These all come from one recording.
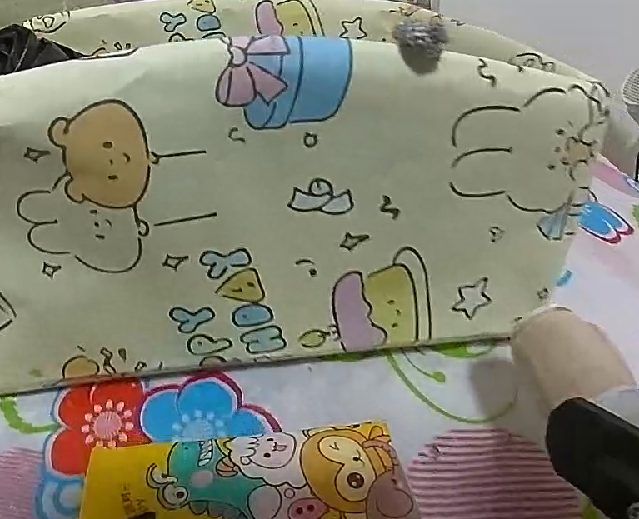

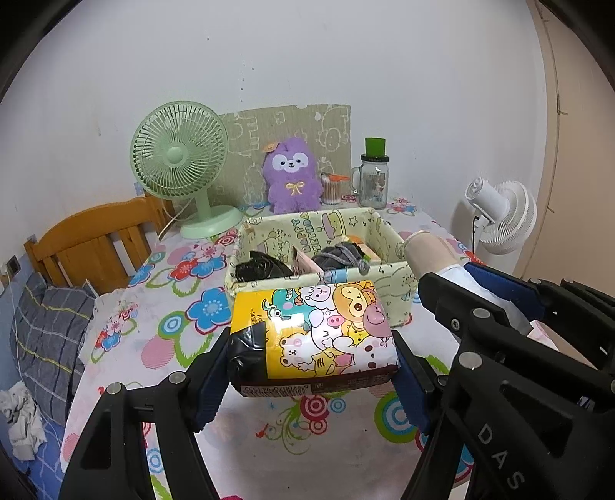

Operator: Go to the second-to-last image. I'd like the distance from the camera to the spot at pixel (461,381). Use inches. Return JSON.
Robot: {"result_in": 6.4}
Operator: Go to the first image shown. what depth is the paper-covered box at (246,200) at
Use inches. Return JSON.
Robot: {"result_in": 4.6}
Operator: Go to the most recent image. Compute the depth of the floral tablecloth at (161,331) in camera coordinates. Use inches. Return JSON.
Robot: {"result_in": 11.2}
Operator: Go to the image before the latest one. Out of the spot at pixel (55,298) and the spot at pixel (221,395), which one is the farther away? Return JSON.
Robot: {"result": "spot at pixel (221,395)"}
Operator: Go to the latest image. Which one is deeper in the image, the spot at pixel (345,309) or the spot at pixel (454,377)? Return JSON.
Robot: {"result": "spot at pixel (345,309)"}
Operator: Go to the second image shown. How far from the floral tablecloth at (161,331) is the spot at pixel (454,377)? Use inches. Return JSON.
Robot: {"result_in": 13.8}
